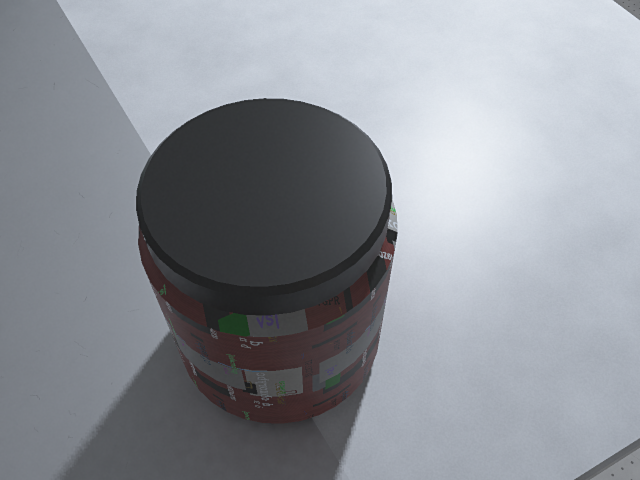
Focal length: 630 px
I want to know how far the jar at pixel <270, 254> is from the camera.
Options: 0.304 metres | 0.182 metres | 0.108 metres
0.182 metres

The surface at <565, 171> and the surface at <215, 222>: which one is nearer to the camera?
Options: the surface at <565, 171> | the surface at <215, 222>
the surface at <215, 222>

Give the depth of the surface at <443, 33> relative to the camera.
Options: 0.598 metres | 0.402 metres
0.402 metres

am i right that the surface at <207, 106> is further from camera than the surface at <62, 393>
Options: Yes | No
Yes

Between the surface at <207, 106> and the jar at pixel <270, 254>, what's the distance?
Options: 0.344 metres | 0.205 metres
0.205 metres

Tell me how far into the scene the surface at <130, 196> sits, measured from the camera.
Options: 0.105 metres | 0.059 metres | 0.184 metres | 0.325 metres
0.325 metres

